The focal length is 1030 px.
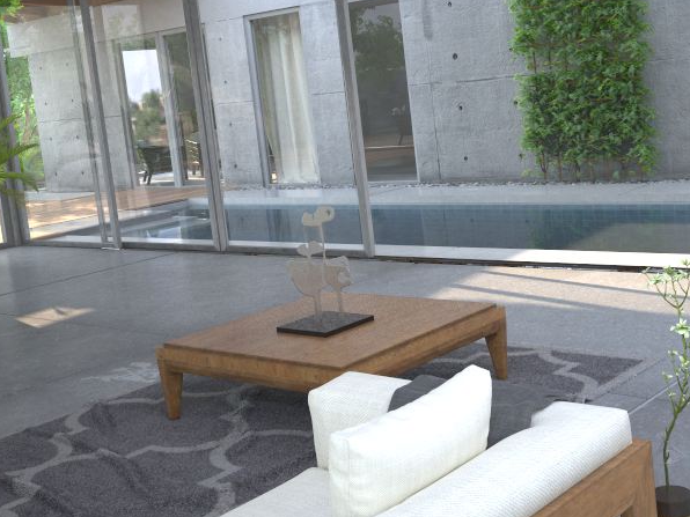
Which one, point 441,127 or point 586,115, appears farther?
point 441,127

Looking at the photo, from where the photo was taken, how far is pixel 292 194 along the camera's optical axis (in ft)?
28.1

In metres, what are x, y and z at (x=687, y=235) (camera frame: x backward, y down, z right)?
(-7.78, -0.18, 2.64)

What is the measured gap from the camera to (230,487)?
3668 millimetres

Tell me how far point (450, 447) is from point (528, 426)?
0.31 m

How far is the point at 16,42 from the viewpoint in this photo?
10859 millimetres

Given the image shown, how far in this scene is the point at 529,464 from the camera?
224cm

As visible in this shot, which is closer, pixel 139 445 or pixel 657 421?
pixel 657 421

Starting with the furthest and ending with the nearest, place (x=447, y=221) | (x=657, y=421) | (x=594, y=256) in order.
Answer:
(x=447, y=221), (x=594, y=256), (x=657, y=421)

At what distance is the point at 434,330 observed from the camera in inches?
164

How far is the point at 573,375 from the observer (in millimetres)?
4464

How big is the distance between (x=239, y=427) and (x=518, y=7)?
8.10 m

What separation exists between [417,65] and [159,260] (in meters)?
4.88

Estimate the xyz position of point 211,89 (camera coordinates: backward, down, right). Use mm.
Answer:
(-9015, -1483, -1169)

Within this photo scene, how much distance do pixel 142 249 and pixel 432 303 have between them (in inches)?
232

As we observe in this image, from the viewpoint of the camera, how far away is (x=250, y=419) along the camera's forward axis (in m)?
4.44

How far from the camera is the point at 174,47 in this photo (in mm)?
9254

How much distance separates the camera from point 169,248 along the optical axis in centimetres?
986

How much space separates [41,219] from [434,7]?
16.9ft

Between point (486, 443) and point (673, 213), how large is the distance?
7013 mm

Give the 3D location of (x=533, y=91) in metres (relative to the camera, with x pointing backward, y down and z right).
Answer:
(-11.34, -1.87, 2.11)

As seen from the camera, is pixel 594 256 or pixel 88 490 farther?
pixel 594 256

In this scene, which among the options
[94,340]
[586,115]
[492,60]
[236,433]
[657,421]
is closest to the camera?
[657,421]
